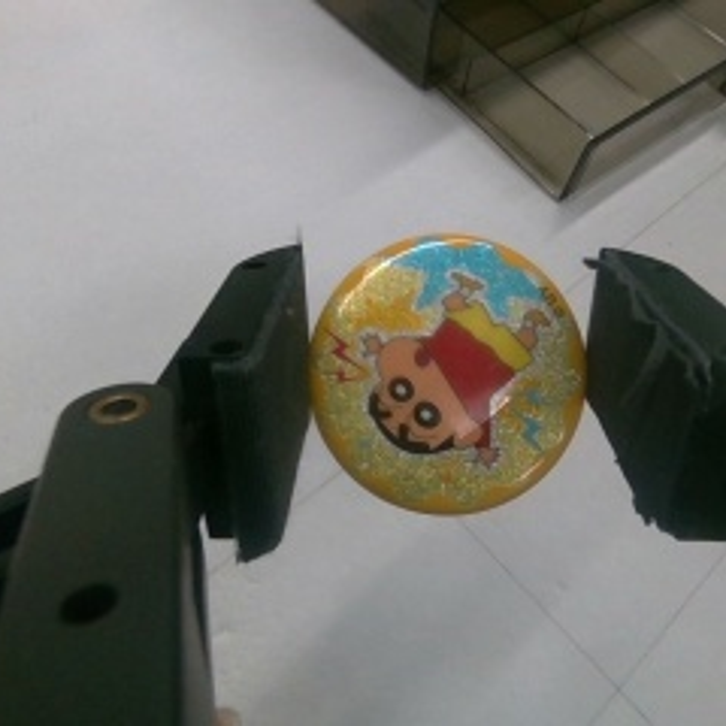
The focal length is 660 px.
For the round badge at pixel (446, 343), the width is 3.9 cm.
